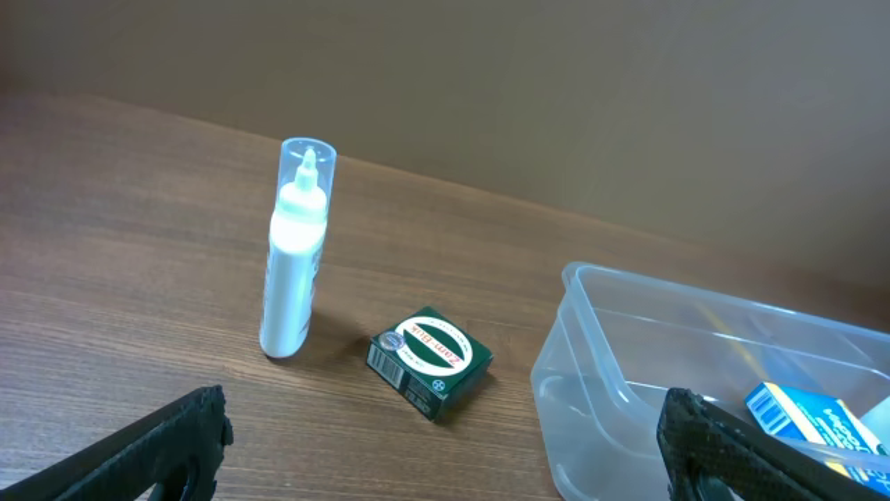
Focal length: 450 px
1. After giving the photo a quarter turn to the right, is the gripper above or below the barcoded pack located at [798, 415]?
above
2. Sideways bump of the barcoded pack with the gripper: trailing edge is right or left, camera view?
left
